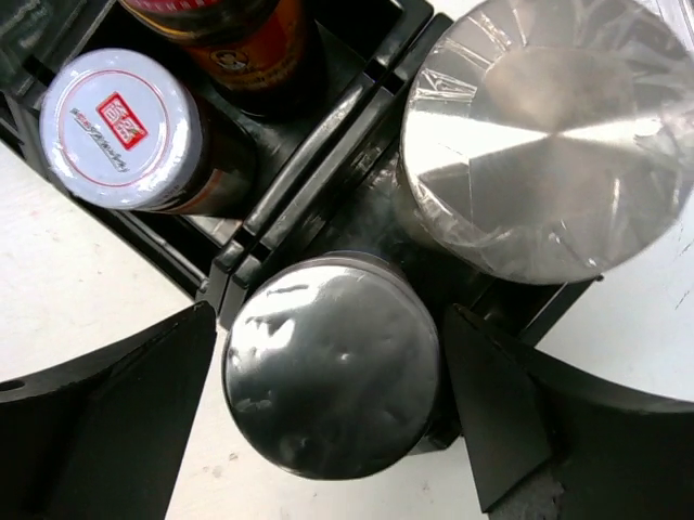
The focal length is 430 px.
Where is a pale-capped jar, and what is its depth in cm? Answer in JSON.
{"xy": [114, 128], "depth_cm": 16.0}
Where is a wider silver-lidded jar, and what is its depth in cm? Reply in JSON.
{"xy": [542, 141], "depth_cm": 9.0}
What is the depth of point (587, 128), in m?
0.09
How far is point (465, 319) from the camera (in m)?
0.13
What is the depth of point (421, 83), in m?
0.10
